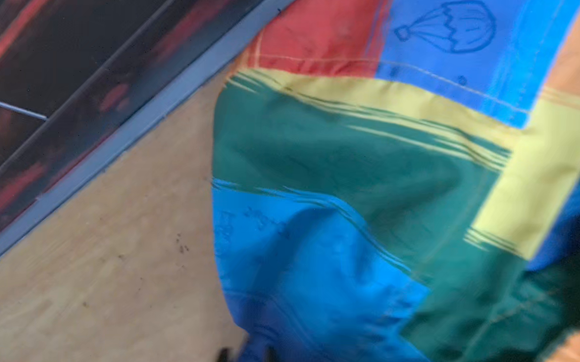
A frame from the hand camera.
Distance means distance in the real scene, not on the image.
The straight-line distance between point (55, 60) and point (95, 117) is 5.9 cm.
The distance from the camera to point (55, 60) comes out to 17.5 cm.
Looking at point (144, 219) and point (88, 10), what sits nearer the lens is point (88, 10).
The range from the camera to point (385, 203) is 15.0 cm.
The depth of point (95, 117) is 22.9 cm.
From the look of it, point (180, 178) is 22.0 cm from the camera.
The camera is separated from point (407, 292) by 14.7 cm.
